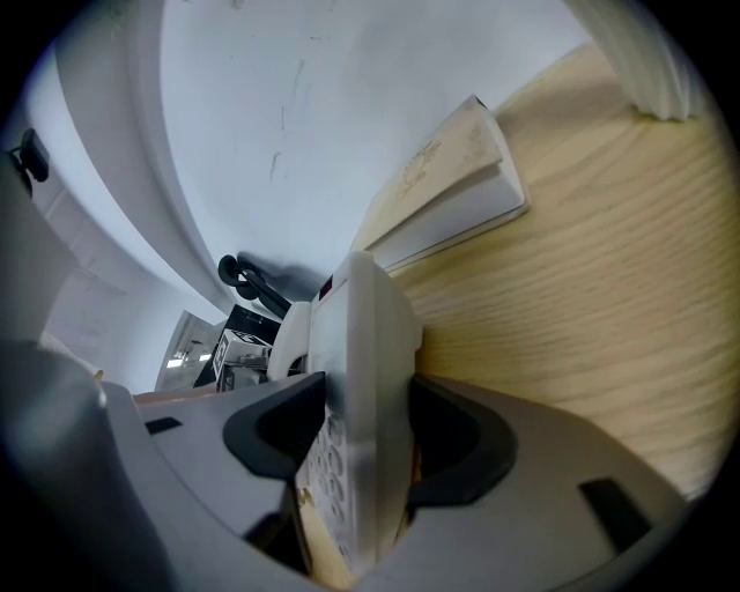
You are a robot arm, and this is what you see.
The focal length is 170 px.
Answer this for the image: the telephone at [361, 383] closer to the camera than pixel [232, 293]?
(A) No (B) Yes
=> (B) Yes
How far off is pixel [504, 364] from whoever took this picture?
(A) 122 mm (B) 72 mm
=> (B) 72 mm
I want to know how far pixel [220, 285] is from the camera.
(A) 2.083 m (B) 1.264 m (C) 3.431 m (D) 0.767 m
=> (B) 1.264 m
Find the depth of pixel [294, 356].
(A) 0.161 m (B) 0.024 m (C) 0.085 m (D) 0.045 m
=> (A) 0.161 m
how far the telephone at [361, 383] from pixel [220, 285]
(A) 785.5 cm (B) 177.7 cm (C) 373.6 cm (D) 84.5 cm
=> (B) 177.7 cm
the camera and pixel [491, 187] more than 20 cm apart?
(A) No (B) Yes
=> (A) No
